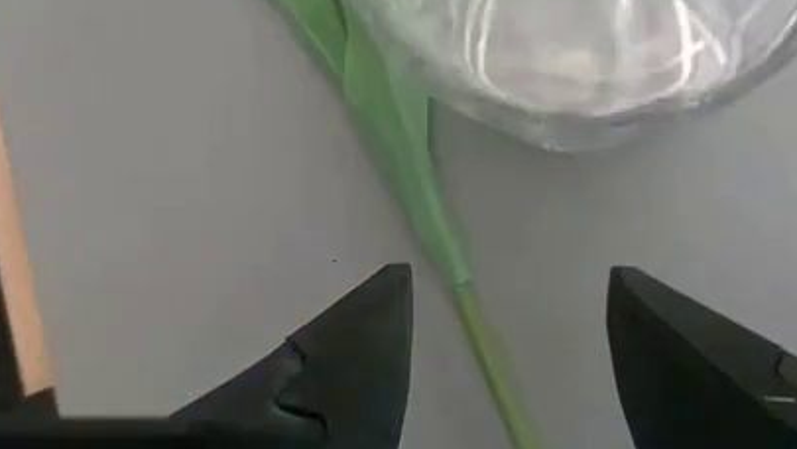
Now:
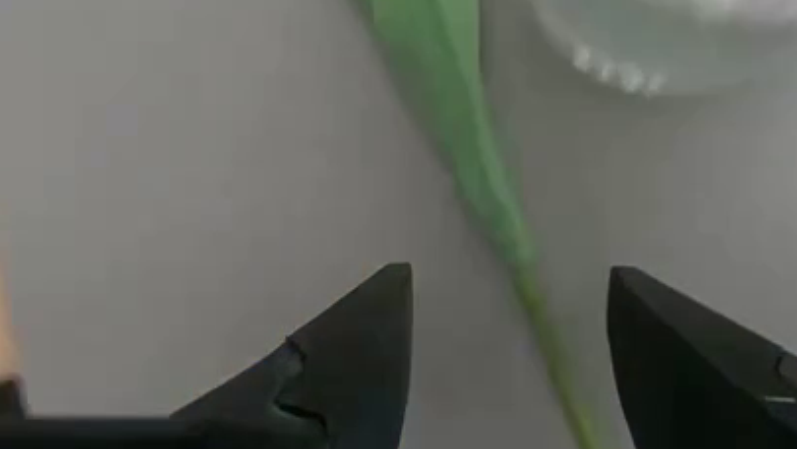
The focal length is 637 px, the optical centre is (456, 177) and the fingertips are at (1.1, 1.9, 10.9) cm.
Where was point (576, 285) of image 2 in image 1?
[509, 307]
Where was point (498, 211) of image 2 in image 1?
[439, 242]
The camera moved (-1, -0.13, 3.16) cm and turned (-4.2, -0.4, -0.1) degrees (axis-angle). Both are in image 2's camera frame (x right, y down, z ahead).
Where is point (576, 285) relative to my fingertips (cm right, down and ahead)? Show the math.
Same point in image 1: (509, 307)
Lens distortion: small
Without the rotation = (509, 307) rotated by (4.2, 0.4, 0.1) degrees = (513, 259)
Shift in x = 513 - 576 = -63 px
Pixels from centre = 513 - 456 = 57 px
Depth = (focal length · move right - pixels from centre · move ahead) / shift = (637 · (-1) - 57 · 3.16) / (-63) = (-637 - 180.12) / (-63) = -817.12 / (-63) = 13.0 cm
Right of the camera = (x - centre x) · depth / focal length = (576 - 456) · 13.0 / 637 = 2.4 cm
Down from the camera = (y - centre y) · depth / focal length = (285 - 177) · 13.0 / 637 = 2.2 cm
Offset = (right, down, depth) - fingertips = (2.4, 2.2, 13.0) - (1.1, 1.9, 10.9) = (1.3, 0.3, 2.1) cm
Between the fingers? no
